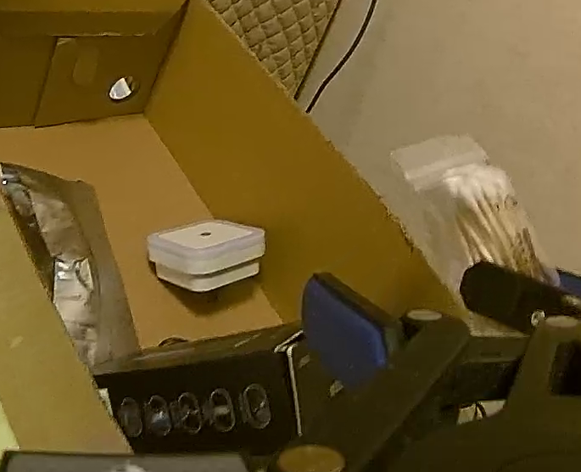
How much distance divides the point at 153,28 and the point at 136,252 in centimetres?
16.8

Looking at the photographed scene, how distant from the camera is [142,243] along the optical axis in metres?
0.444

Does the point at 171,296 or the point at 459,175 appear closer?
the point at 459,175

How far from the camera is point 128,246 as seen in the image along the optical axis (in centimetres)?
43.6

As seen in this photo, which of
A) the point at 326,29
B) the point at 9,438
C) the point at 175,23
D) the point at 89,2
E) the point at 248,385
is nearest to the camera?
the point at 248,385

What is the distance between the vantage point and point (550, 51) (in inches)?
28.41

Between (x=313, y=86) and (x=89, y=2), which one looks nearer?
(x=89, y=2)

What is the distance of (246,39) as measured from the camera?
35.60 inches

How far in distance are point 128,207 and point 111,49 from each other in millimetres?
120

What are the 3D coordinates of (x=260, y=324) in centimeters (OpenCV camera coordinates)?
(-1.9, 6.3, 44.7)

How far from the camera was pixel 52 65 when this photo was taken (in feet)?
1.378

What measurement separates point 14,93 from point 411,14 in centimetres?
63.2

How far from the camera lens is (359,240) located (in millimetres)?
391

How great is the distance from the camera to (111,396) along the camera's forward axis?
0.273 m

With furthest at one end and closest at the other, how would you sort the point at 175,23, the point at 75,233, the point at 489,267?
the point at 175,23 → the point at 75,233 → the point at 489,267

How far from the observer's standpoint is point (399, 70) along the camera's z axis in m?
0.908

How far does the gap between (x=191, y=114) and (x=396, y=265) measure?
21.4cm

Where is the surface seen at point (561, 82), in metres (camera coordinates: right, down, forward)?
(0.344, -0.169, 0.718)

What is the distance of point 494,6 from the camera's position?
0.772 m

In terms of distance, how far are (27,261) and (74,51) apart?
9.61 inches

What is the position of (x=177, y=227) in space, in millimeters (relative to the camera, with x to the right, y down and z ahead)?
(-85, -7, 473)

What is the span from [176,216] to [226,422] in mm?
254
